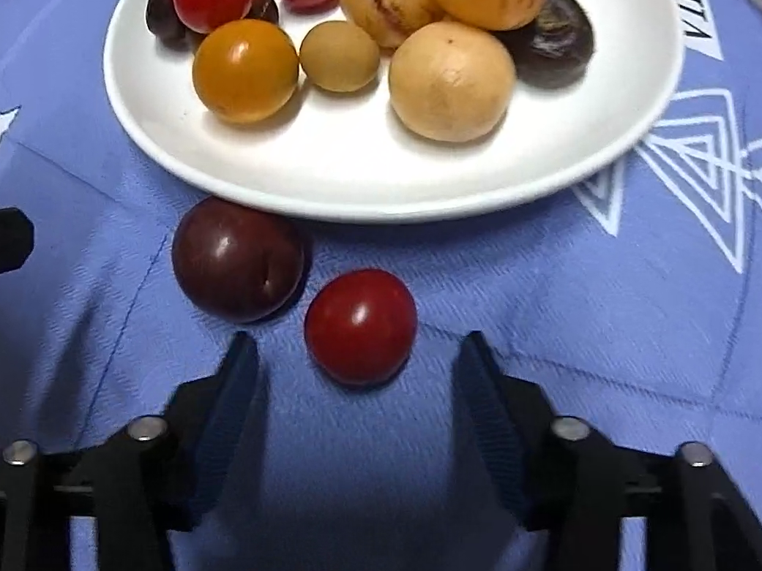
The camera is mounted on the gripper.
> Can the hand, opened 63mm, get around the dark fruit at 239,262?
yes
> From the white plate at 337,156, how far is the dark fruit at 239,262 (mm)?
56mm
